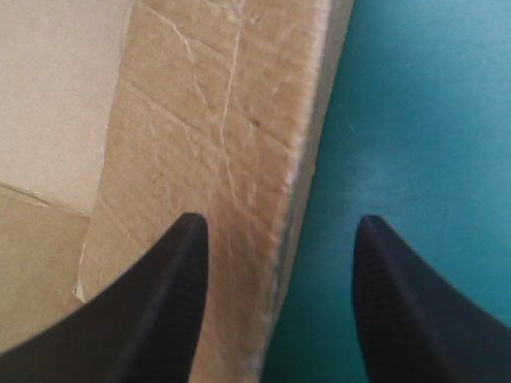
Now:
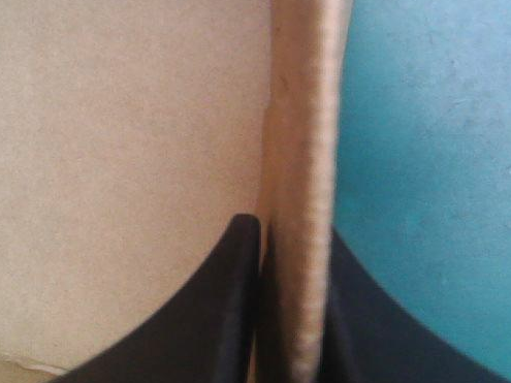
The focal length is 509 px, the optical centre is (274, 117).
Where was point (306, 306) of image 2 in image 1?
moved
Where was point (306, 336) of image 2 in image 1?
moved
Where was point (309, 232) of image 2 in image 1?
moved
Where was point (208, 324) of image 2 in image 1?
on the gripper
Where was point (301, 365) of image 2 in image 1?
moved
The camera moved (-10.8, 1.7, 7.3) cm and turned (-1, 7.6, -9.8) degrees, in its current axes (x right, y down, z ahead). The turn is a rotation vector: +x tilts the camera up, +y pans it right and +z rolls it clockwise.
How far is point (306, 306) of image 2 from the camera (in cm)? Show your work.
Same point in image 1: it moved, so can't triangulate
Estimated depth ≈ 8.7 cm
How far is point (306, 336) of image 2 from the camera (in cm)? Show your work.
Same point in image 1: it moved, so can't triangulate
Estimated depth ≈ 8.5 cm
